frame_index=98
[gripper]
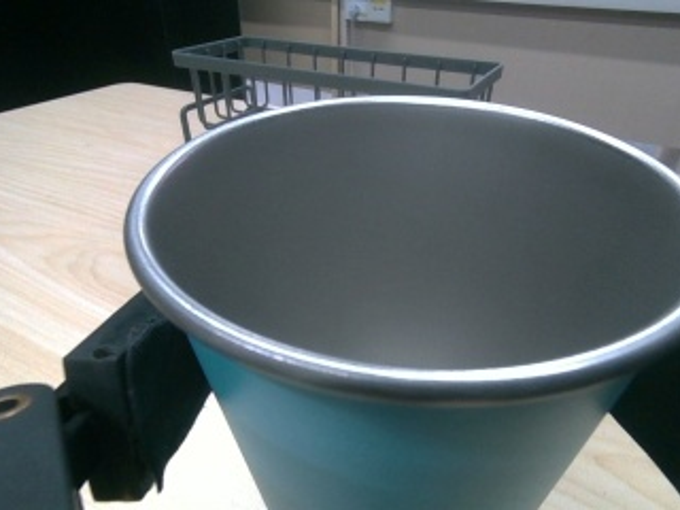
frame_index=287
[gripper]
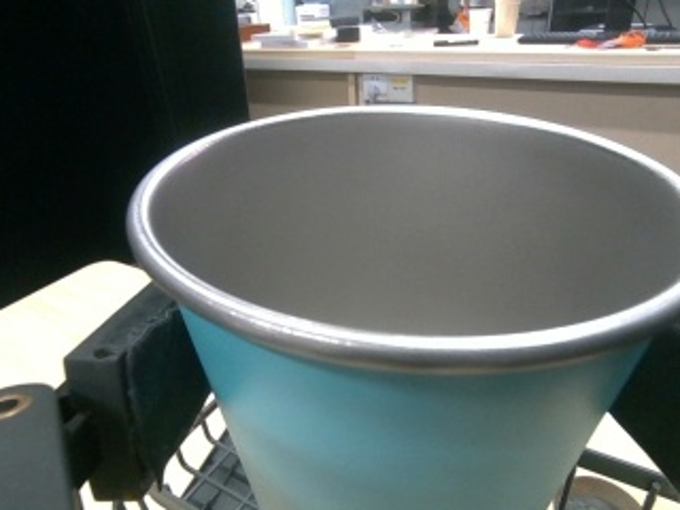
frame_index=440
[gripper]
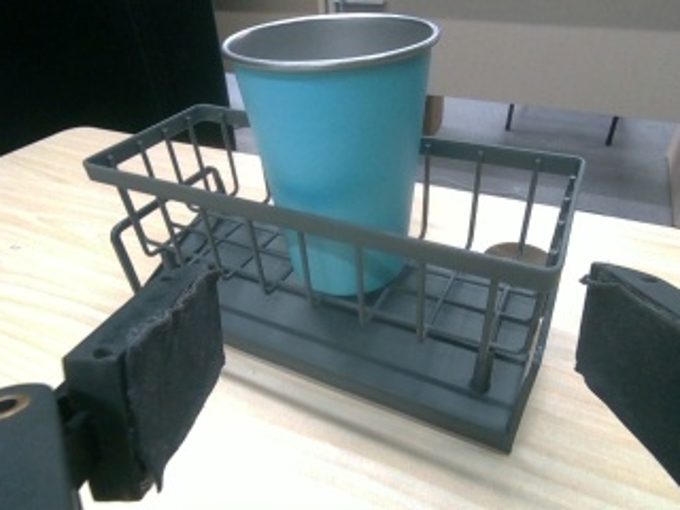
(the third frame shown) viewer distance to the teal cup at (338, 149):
17.3 cm
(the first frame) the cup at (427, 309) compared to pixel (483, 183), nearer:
pixel (483, 183)
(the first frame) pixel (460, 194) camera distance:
11.9 cm
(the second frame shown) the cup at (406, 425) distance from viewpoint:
5.1 cm
